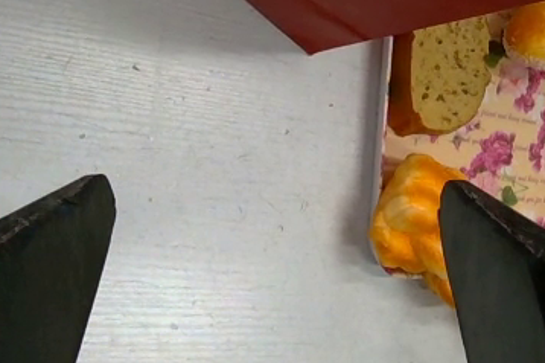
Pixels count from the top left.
**Which way should the pink floral tray at [521, 148] slide to get farther from the centre of the photo, left or right?**
Right.

**If the camera had to face away from the pink floral tray at [521, 148], which way would it rotate, left or right?**
Left.

